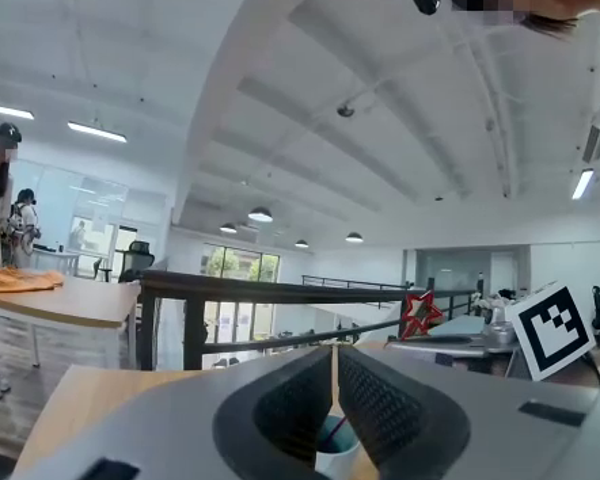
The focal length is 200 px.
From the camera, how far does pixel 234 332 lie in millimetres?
8788

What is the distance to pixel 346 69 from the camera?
2.317m

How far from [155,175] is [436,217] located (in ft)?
26.423

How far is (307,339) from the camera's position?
1.039m

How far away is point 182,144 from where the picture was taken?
15.119 feet

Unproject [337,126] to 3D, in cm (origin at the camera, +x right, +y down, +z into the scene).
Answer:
(66.7, -221.2, 363.0)

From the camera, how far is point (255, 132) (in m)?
4.109

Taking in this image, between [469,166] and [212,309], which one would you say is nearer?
[469,166]

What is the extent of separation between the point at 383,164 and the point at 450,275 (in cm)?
386.9

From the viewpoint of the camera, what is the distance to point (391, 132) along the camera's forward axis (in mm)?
3405

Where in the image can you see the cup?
(338, 446)

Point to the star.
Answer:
(418,313)

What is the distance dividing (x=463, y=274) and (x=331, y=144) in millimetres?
5133

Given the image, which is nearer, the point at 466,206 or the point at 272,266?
the point at 466,206

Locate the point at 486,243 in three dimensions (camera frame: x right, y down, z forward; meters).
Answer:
(4.897, 0.092, 4.075)

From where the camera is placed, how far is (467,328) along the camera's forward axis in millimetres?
1290

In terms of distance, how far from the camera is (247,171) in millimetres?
5638

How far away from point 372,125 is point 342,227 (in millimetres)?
4919

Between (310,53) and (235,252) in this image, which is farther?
(235,252)
